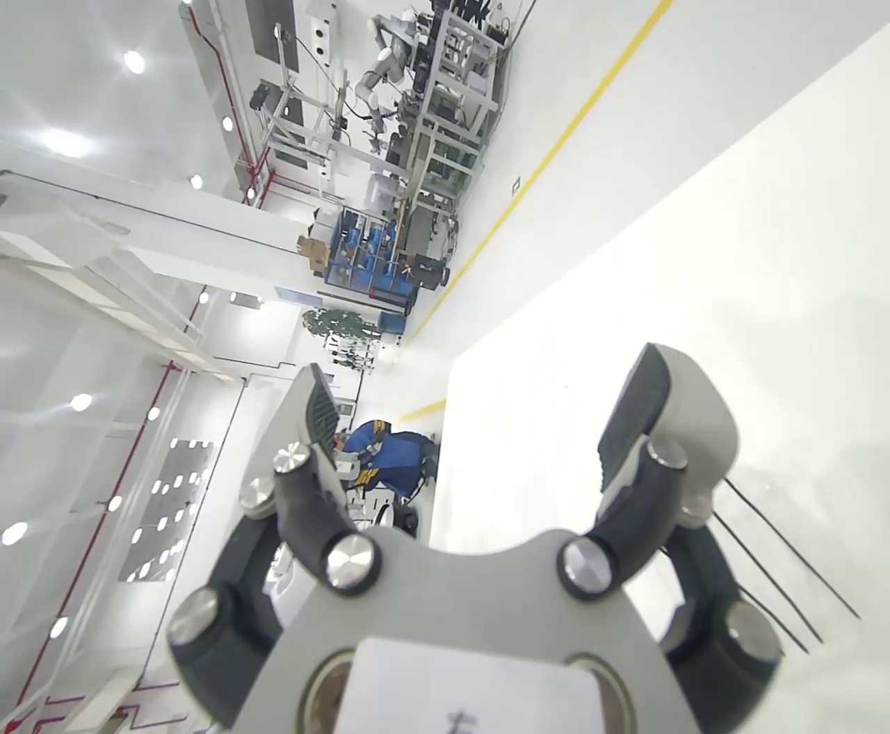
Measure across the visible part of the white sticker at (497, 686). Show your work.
Real span ~ 3.5 cm
Edge pixels: (347, 686), (598, 686)
Apparent span = 598 - 347 = 251 px
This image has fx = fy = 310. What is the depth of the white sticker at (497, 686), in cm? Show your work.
Depth = focal length * real span / apparent span = 310 * 3.5 / 251 = 4.3 cm
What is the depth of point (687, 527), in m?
0.075
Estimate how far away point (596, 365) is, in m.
0.381
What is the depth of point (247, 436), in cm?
637.6
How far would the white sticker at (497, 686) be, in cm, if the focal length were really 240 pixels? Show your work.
Depth = focal length * real span / apparent span = 240 * 3.5 / 251 = 3.3 cm
